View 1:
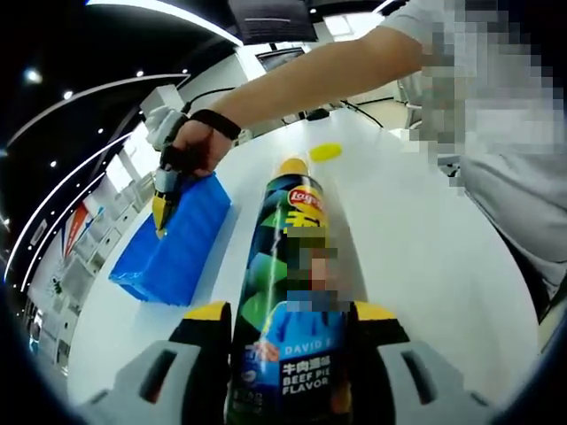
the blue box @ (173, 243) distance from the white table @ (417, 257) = 0.258 m.
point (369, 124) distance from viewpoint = 0.420 m.
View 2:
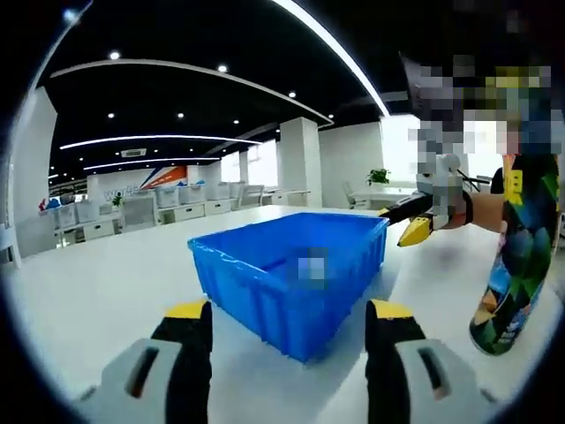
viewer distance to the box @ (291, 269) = 0.269 m.
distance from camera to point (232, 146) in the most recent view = 6.118 m.
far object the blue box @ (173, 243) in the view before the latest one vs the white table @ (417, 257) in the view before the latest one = The blue box.
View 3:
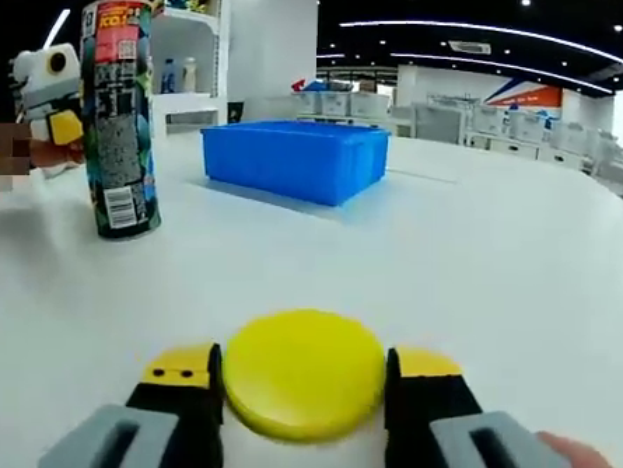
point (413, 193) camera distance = 0.366 m.
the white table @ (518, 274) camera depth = 0.183 m.
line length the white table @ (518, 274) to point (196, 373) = 0.218 m.
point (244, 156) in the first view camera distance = 0.610 m.
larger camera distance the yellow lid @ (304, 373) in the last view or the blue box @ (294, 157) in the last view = The blue box.
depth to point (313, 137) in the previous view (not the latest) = 4.450 m.
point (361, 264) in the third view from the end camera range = 0.155 m.
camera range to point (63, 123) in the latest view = 0.165 m.
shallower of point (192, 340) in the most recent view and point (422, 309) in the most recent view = Point (192, 340) in the most recent view.
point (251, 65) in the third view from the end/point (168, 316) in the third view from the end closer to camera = Point (168, 316) in the third view from the end.
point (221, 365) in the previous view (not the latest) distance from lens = 0.101 m.
